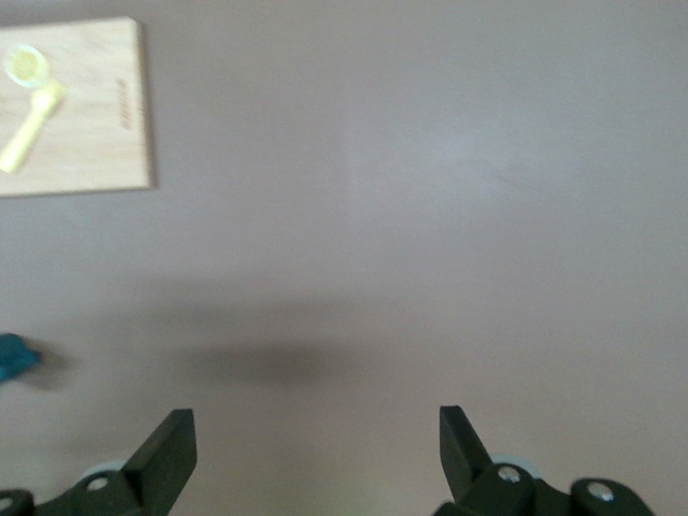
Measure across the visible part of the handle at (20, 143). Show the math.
True span ≈ 10.7 cm
Opposite edges: (4, 170), (40, 111)
Apparent span = √((40 − 4)² + (170 − 111)²) = 69 px
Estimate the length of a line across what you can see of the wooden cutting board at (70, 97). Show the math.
True span ≈ 23.8 cm
Opposite edges: (66, 24), (76, 191)
Apparent span = √((76 − 66)² + (191 − 24)²) = 167 px
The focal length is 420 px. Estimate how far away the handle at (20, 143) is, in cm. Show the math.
Depth = focal length × true span ÷ apparent span = 420 × 10.7 ÷ 69 = 65.1 cm
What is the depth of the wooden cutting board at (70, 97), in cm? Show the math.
Depth = focal length × true span ÷ apparent span = 420 × 23.8 ÷ 167 = 59.9 cm
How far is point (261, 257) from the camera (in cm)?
61.9
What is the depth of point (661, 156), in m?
0.545
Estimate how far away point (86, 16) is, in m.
0.606
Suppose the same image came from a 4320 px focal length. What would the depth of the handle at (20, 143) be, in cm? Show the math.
Depth = focal length × true span ÷ apparent span = 4320 × 10.7 ÷ 69 = 669.9 cm
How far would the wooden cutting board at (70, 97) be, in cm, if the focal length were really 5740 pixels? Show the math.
Depth = focal length × true span ÷ apparent span = 5740 × 23.8 ÷ 167 = 818.0 cm
